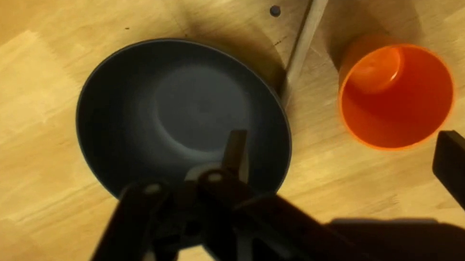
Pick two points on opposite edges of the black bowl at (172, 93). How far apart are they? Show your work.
Physical size ~ 16.5 cm
Edges: (76, 119), (285, 114)
Apparent size = sqrt((285 - 76)**2 + (119 - 114)**2) = 209 px
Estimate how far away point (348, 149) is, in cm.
35.0
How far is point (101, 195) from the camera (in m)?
0.393
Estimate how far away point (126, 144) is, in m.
0.327
